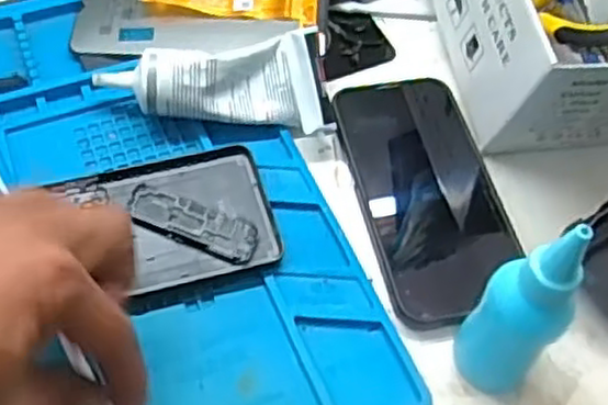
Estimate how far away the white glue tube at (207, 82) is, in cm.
45.6
